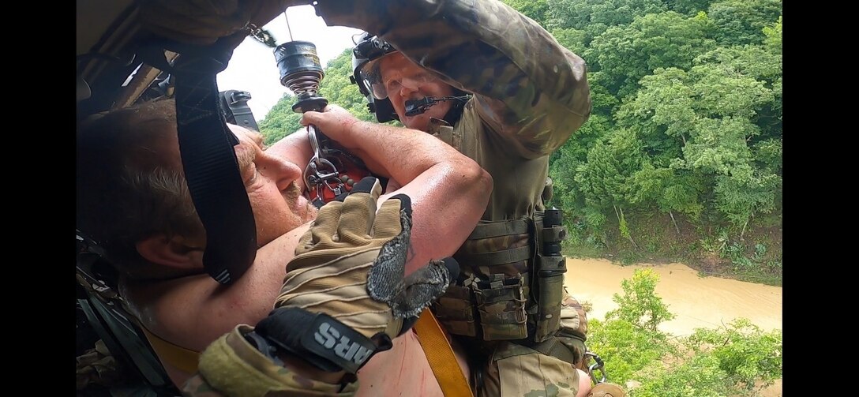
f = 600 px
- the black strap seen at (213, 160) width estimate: 5.7 cm
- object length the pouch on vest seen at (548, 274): 23.1 cm
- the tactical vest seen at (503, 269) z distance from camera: 101.4 cm
